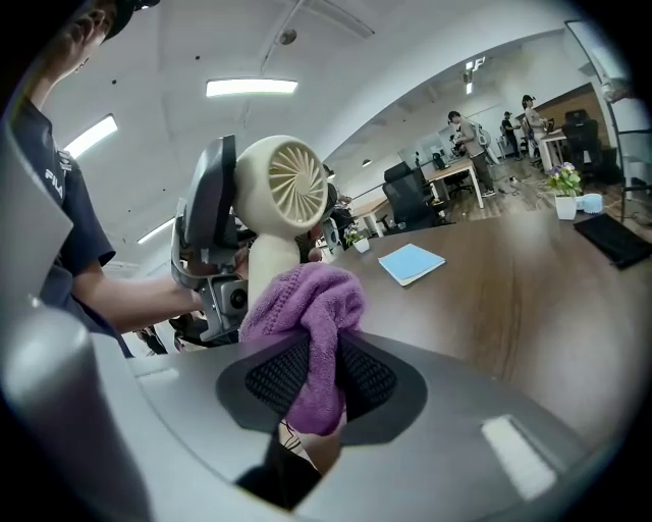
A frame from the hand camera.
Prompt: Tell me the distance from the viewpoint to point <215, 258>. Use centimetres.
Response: 12.3 cm

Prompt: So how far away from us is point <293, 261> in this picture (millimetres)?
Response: 101 mm

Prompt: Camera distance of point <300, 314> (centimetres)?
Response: 10.1 cm

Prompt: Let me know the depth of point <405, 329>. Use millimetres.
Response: 274 mm

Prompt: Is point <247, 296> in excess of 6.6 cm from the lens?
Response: yes

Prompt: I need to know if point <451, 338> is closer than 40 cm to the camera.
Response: yes

